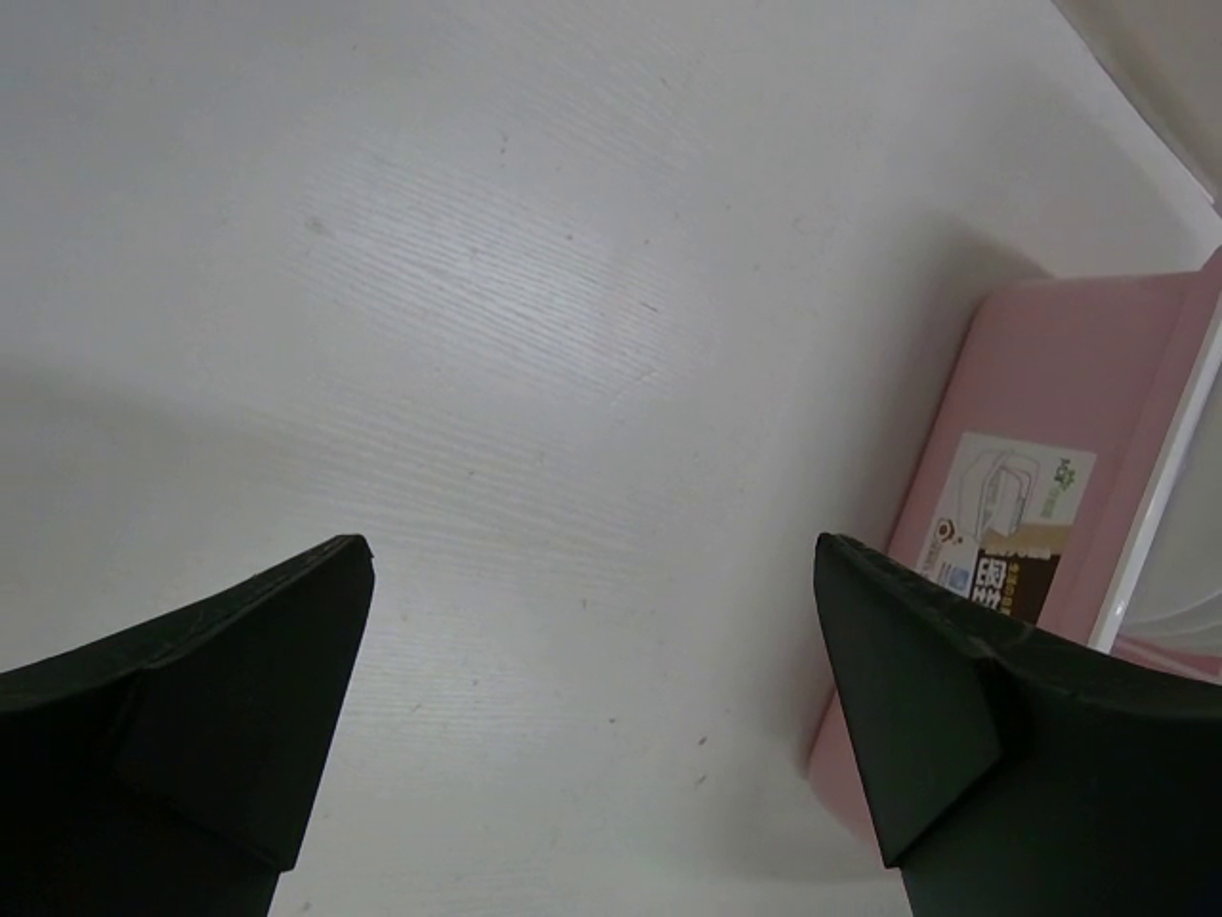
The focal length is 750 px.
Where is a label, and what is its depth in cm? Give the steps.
Position in the image: (1012, 495)
Edge pixels: (942, 497), (1066, 540)
Apparent span = √((1066 - 942)² + (540 - 497)²) = 131 px
Actual span ≈ 7.4 cm
Distance from the camera = focal length · actual span / apparent span = 750 · 7.4 / 131 = 42.4 cm
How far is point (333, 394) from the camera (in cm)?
28.4
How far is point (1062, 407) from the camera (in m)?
0.397
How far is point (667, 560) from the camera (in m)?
0.387
